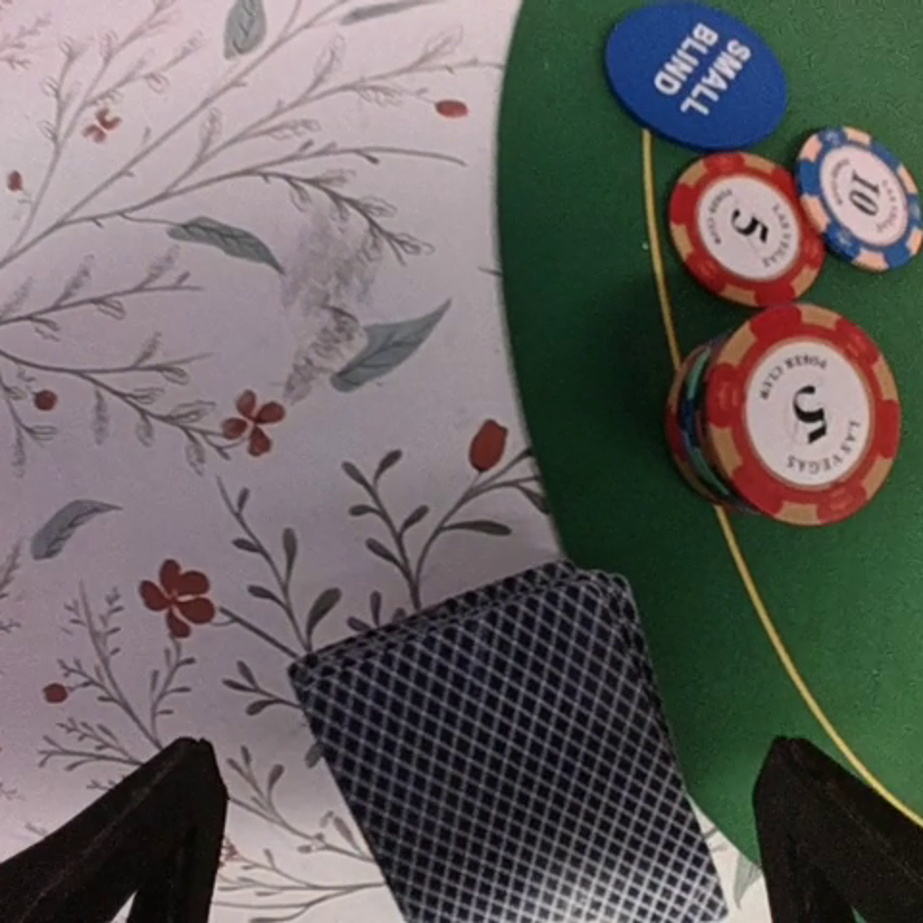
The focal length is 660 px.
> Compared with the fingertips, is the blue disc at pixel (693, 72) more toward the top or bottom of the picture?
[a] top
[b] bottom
[a]
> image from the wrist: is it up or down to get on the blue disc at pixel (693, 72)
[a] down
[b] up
[b]
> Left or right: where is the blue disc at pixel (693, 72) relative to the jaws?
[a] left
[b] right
[b]
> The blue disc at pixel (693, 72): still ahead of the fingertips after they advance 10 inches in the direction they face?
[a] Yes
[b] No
[b]
